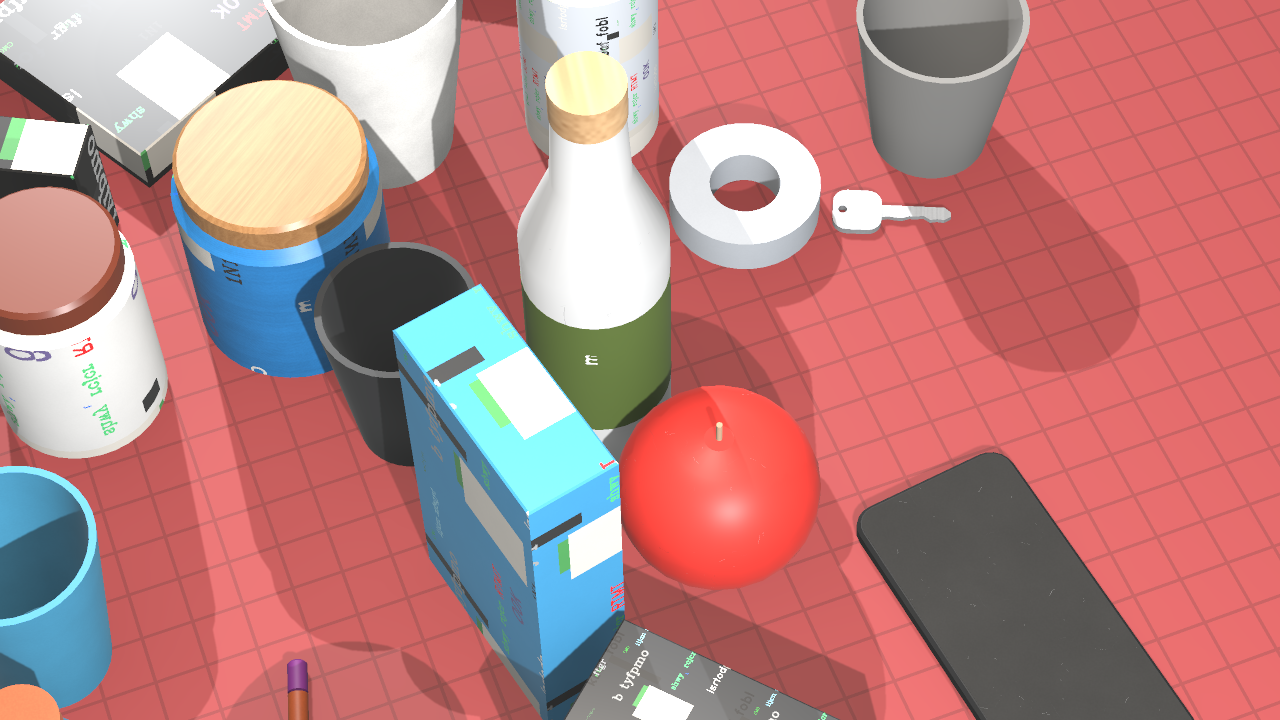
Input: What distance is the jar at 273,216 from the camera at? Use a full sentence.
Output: From where the picture was taken, the jar at 273,216 is about 109.4 cm away.
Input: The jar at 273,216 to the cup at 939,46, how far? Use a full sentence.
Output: The estimated distance from the cup at 939,46 to the jar at 273,216 is 33.5 cm.
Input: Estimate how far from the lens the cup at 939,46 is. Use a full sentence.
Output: By my estimate, the cup at 939,46 is 124.2 cm from the camera.
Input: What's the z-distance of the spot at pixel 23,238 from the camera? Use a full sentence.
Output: The photo places the spot at pixel 23,238 at a depth of 109.0 cm.
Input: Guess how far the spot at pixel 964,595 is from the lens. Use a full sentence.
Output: The depth at the spot at pixel 964,595 is 111.0 cm.
